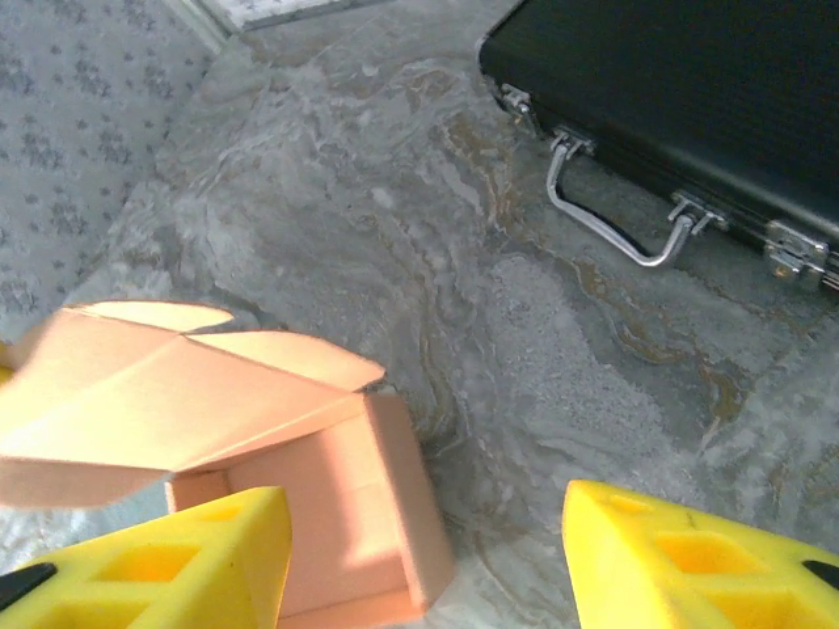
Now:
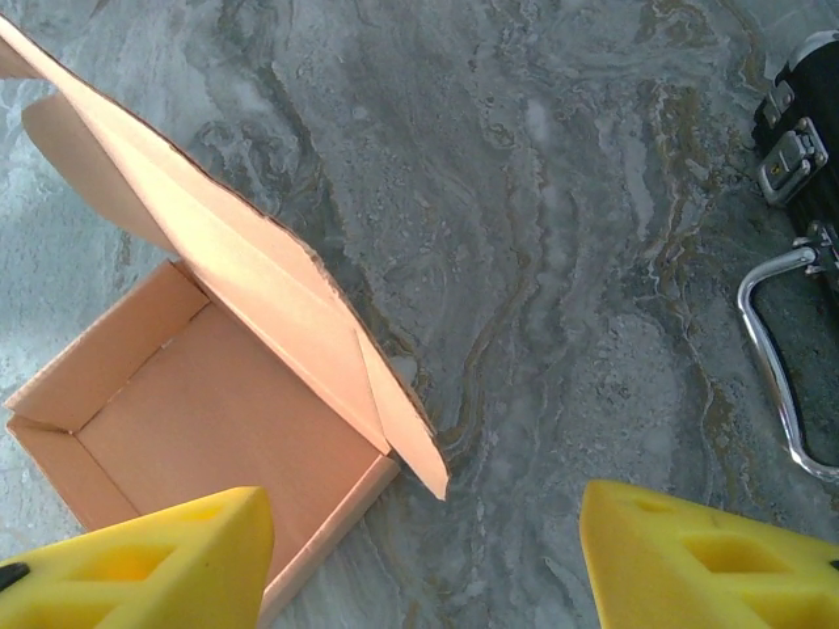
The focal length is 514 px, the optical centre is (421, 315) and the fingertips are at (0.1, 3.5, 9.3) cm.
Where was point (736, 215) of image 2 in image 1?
[527, 159]
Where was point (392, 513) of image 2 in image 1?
[429, 486]
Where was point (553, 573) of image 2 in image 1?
[549, 447]
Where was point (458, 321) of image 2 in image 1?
[402, 343]
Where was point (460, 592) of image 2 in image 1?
[499, 503]
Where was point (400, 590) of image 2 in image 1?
[461, 530]
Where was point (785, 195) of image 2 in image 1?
[535, 128]
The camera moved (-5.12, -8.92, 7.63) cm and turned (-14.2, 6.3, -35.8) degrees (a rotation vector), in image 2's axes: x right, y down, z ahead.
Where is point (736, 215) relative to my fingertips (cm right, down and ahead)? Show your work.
Match in image 1: (527, 159)
Lens distortion: small
With the camera's turn undone = (527, 159) rotated by (14.2, -6.3, 35.8) degrees = (595, 106)
Disparity in x = 595 − 736 = -141 px
Pixels from centre = 595 − 421 = 174 px
Depth = (focal length × move right − pixels from centre × move ahead) / disparity = (514 × (-5.12) − 174 × 7.63) / (-141) = (-2631.68 − 1327.62) / (-141) = -3959.3 / (-141) = 28.1 cm
Right of the camera ≈ 17.4 cm
Down from the camera ≈ -5.5 cm
From the fingertips = (right, down, depth) − fingertips = (17.4, -5.5, 28.1) − (0.1, 3.5, 9.3) = (17.3, -9.0, 18.8) cm
Is that point where the fingertips would close? no
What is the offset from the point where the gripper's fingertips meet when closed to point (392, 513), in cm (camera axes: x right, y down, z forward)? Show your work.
Match in image 1: (429, 486)
Lens distortion: small
With the camera's turn undone = (429, 486) rotated by (14.2, -6.3, 35.8) degrees = (316, 318)
Disparity in y = 318 − 513 = -195 px
Pixels from centre = 318 − 315 = 3 px
Depth = (focal length × move down − pixels from centre × move ahead) / disparity = (514 × (-8.92) − 3 × 7.63) / (-195) = (-4584.88 − 22.89) / (-195) = -4607.77 / (-195) = 23.6 cm
Right of the camera = (x − centre x) × depth / focal length = (392 − 421) × 23.6 / 514 = -1.3 cm
Down from the camera = (y − centre y) × depth / focal length = (513 − 315) × 23.6 / 514 = 9.1 cm
From the fingertips = (right, down, depth) − fingertips = (-1.3, 9.1, 23.6) − (0.1, 3.5, 9.3) = (-1.4, 5.6, 14.3) cm
Is that point where the fingertips would close? no
